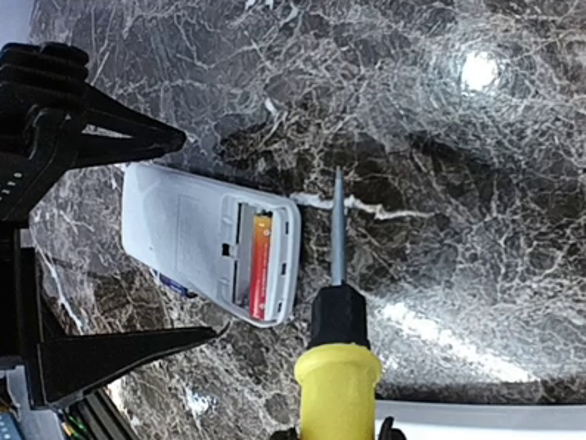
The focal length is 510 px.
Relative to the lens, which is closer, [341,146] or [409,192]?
[409,192]

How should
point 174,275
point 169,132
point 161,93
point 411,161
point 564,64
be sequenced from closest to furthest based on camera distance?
point 564,64 < point 411,161 < point 169,132 < point 174,275 < point 161,93

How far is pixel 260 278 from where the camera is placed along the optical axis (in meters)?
0.205

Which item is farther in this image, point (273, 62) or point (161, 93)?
point (161, 93)

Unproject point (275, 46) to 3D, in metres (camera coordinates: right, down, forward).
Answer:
(-0.008, -0.075, 0.210)

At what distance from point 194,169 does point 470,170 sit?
0.152 metres

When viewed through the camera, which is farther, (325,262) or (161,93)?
(161,93)

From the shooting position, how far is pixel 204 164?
0.825ft

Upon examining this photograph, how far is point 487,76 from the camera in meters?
0.143

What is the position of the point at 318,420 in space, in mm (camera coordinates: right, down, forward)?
(4, 38, 91)

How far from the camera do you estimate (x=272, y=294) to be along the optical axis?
20.2 centimetres

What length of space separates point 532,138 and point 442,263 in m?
0.050

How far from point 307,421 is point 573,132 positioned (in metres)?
0.105

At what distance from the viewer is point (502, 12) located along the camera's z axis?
137 mm

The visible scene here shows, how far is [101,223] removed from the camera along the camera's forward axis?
1.151 ft

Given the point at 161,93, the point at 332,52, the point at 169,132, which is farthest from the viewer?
the point at 161,93

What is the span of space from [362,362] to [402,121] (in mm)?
95

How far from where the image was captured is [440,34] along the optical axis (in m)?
0.154

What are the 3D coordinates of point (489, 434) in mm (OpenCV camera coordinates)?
(55, 62, 128)

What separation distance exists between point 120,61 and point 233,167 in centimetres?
14.9

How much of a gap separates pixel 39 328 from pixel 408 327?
0.151m

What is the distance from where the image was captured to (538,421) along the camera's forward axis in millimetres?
123

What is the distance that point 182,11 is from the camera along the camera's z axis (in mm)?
263
